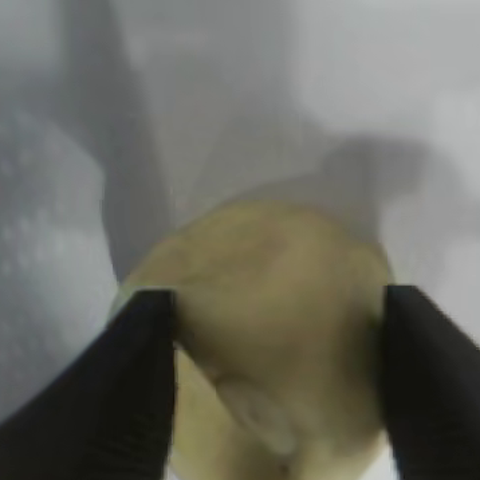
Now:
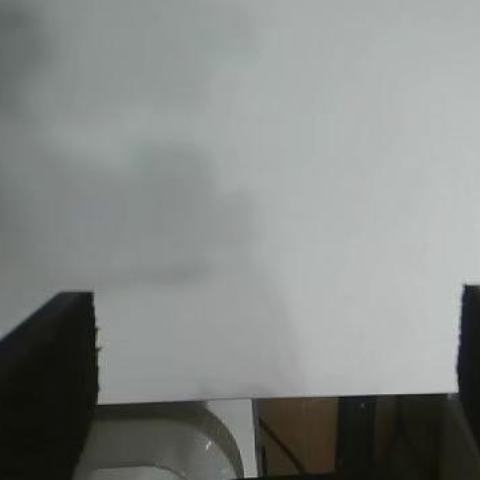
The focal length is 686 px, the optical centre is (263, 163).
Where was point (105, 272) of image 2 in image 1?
out of view
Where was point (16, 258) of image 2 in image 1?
out of view
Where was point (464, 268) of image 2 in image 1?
out of view
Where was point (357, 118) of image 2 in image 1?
out of view
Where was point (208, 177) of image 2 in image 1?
out of view
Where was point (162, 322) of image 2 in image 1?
out of view
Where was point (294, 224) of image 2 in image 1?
out of view
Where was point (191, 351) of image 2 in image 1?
out of view
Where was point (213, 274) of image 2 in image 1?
out of view
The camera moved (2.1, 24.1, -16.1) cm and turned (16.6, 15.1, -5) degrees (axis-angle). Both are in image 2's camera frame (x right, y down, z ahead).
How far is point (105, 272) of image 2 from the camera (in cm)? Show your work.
Match in image 1: out of view, so can't triangulate
Depth ≈ 33.5 cm
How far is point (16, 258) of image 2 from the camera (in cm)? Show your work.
Match in image 1: out of view, so can't triangulate
Depth ≈ 33.3 cm
